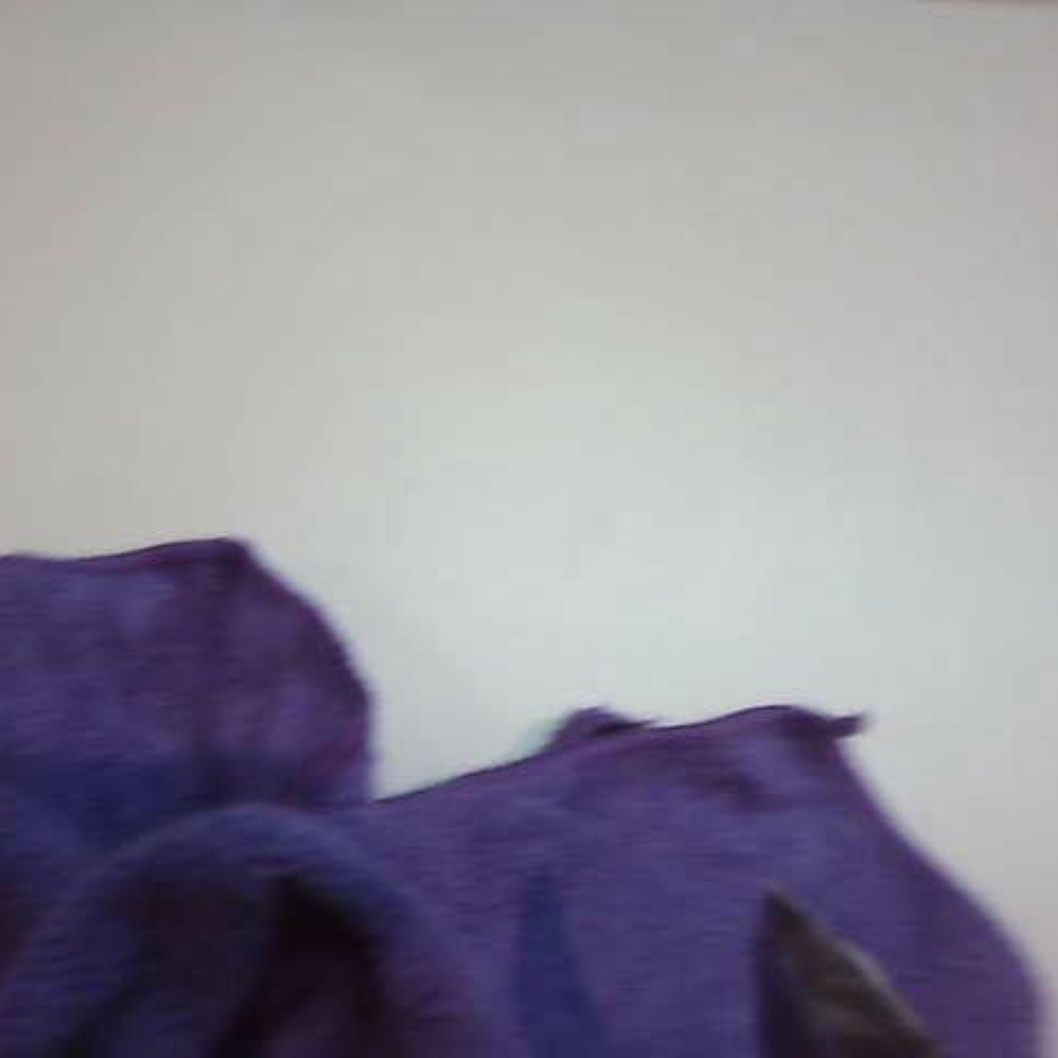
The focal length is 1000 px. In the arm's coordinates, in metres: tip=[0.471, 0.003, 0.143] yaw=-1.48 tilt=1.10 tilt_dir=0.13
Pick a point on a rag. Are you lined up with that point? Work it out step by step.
Rag: at (461, 860)
Going straight down, the gripper lands at: (399, 1004)
Gap right in the picture ≈ 0.006 m
Gap up in the picture ≈ 0.026 m
Picture right, in the arm's axes = (cos(yaw), sin(yaw)) = (cos(-1.48), sin(-1.48)) = (0.091, -0.996)
Picture up, in the arm's axes = (-sin(yaw), cos(yaw)) = (0.996, 0.091)
Move = gap right × picture right + gap up × picture up = 0.006 × (0.091, -0.996) + 0.026 × (0.996, 0.091) = (0.026, -0.004) m
Goal = tip + move = (0.471, 0.003) + (0.026, -0.004) = (0.497, -0.001) m
Length of the move = √(0.026² + (-0.004)²) = 0.026 m
Lined up (within 0.02 m)? 0.026 ≥ 0.02, so no
